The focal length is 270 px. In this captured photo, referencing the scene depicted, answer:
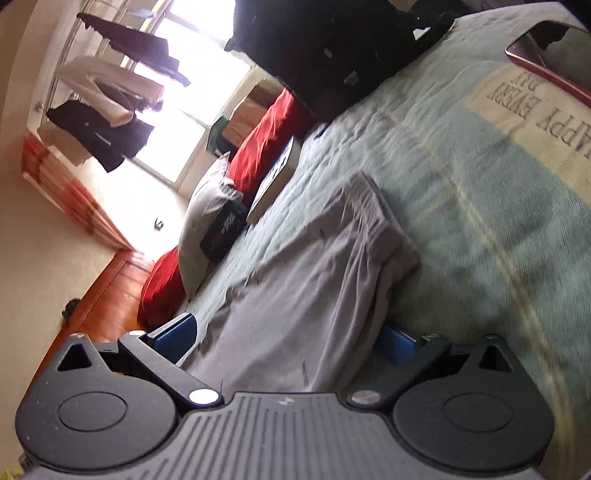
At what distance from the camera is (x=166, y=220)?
247.1cm

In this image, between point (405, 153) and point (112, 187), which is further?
point (112, 187)

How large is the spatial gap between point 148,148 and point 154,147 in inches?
3.23

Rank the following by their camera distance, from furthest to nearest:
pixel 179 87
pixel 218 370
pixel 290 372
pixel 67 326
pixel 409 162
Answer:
pixel 179 87, pixel 67 326, pixel 218 370, pixel 409 162, pixel 290 372

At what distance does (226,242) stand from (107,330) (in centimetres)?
116.4

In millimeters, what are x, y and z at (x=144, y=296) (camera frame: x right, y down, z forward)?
(-746, 223, 1293)

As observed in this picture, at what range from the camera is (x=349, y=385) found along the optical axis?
0.423 feet

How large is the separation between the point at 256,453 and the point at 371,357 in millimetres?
105

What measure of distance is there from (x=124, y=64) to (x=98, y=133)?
0.675 meters

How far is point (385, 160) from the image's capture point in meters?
0.238

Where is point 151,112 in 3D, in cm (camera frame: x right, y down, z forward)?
(-131.6, -137.2, 216.3)

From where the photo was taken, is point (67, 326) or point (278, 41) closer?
point (278, 41)

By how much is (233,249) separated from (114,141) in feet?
5.638

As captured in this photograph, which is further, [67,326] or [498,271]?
[67,326]

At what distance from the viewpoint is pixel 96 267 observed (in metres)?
1.618

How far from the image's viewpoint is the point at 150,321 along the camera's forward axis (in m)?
1.301

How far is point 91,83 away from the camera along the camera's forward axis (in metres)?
1.257

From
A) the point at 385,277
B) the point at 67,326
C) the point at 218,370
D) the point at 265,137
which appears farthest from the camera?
the point at 67,326

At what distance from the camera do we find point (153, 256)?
2008mm

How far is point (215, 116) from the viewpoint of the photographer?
238.2cm

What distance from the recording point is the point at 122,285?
64.09 inches

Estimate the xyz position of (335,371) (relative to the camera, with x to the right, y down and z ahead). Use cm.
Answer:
(2.4, 5.9, 12.8)

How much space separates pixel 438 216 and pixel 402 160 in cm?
8.8
